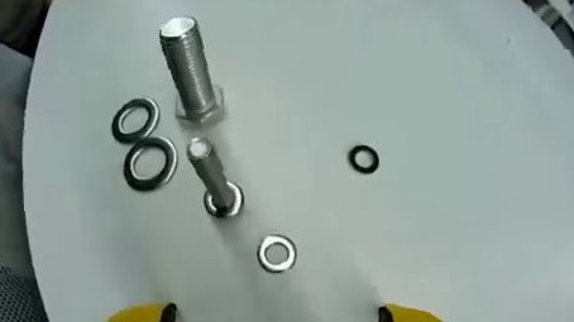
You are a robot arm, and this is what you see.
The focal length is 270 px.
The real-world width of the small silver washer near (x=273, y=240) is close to 0.019 meters.
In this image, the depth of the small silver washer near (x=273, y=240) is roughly 0.135 meters.
